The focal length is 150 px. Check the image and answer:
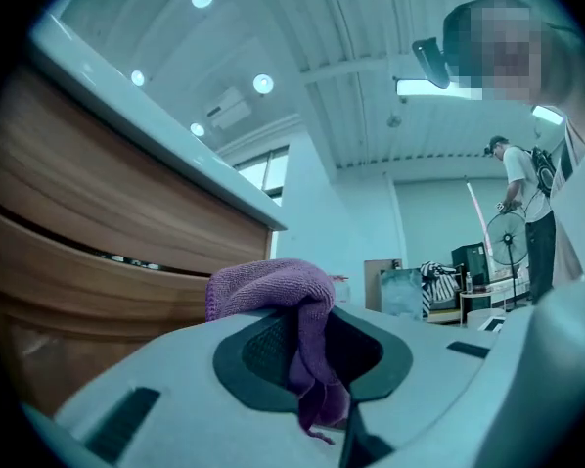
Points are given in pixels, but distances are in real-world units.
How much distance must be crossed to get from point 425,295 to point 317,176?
3004mm

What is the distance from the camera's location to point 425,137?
5.510 feet

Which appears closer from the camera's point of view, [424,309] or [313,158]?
[424,309]

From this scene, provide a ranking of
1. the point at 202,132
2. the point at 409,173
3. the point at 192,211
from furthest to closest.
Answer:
the point at 202,132, the point at 409,173, the point at 192,211

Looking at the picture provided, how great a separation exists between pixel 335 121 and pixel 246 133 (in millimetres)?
4244

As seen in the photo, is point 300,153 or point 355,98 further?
point 300,153

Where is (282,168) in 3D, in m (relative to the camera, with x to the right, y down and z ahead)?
(-0.329, -1.971, 4.256)

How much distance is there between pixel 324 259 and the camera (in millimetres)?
2601

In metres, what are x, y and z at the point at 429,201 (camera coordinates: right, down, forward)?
(2.594, -0.609, 2.107)

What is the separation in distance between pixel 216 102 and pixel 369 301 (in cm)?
648.0

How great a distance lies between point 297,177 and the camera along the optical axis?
3.468 metres

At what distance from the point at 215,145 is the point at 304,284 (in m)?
6.989

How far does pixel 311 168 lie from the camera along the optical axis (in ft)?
10.977

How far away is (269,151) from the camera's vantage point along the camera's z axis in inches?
189.08

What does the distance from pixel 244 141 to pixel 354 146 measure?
3.996m

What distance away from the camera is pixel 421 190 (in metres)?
2.230

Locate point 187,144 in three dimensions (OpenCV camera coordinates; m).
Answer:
(-0.075, -0.062, 0.084)

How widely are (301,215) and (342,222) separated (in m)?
0.883

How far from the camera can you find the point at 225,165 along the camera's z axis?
0.115m

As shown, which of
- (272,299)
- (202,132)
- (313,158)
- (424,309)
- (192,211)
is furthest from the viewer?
(202,132)

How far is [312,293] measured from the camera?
82 millimetres

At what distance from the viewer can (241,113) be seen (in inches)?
152.36

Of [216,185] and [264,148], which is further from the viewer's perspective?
[264,148]
